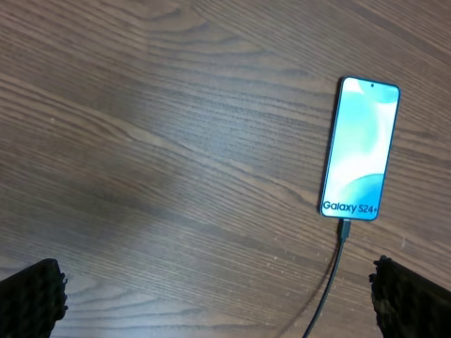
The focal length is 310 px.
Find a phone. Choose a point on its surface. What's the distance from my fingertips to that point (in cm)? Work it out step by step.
Where the fingertips would meet: pixel (207, 277), depth ≈ 9.5 cm
Phone: pixel (369, 98), depth ≈ 33.7 cm
Forward = object depth − fingertip depth = 33.7 − 9.5 = 24.2 cm
Right of the fingertips ≈ 17.8 cm
Down from the fingertips ≈ -11.3 cm
Straight-line distance = √(forward² + right² + down²) = √(24.2² + 17.8² + (-11.3)²) = 32.1 cm
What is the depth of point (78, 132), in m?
0.290
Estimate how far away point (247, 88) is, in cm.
31.7
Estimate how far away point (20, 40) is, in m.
0.272
